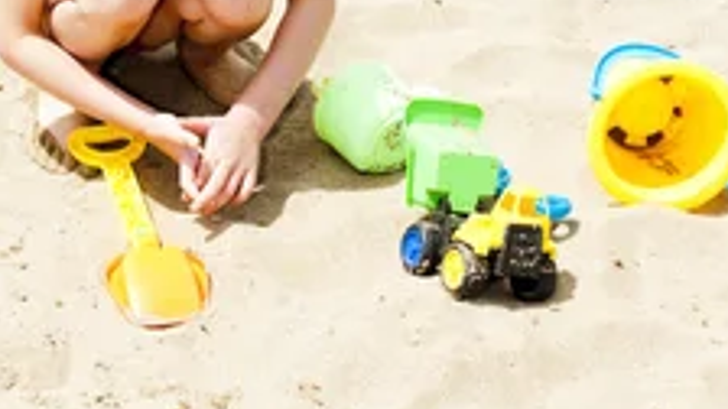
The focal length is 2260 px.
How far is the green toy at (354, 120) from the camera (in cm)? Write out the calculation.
Opposite edges: (363, 64), (363, 175)
Actual size ≈ 17.9 cm
Apparent size = 175 - 64 = 111 px
Distance from the camera = focal length · actual size / apparent size = 2260 · 17.9 / 111 = 364.5 cm
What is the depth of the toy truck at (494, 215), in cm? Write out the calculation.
Opposite edges: (468, 102), (468, 298)
Actual size ≈ 29.4 cm
Apparent size = 298 - 102 = 196 px
Distance from the camera = focal length · actual size / apparent size = 2260 · 29.4 / 196 = 339.0 cm
